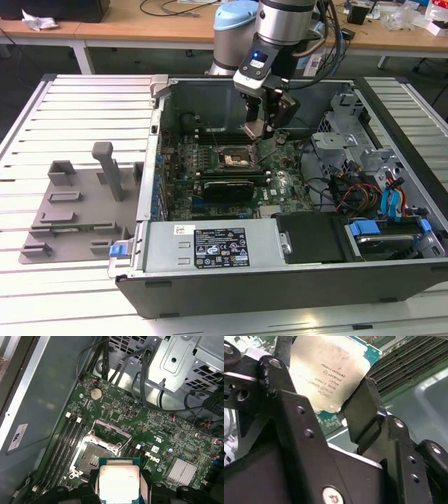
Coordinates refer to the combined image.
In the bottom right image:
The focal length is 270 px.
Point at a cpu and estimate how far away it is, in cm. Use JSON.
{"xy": [325, 373], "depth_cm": 14.4}
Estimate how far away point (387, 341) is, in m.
0.258
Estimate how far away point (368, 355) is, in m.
0.140
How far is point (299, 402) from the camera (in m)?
0.090
